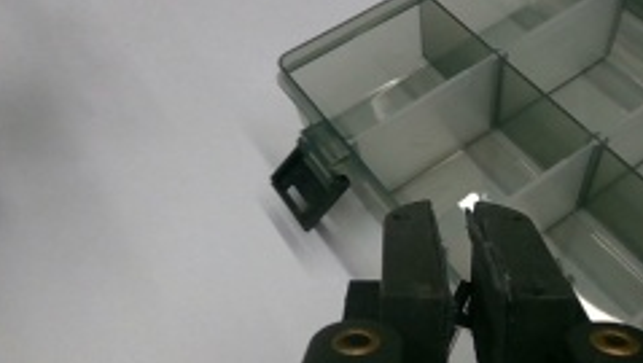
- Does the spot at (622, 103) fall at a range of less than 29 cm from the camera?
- Yes
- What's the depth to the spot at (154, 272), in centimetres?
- 22.8 cm
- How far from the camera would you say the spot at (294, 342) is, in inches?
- 7.9 in
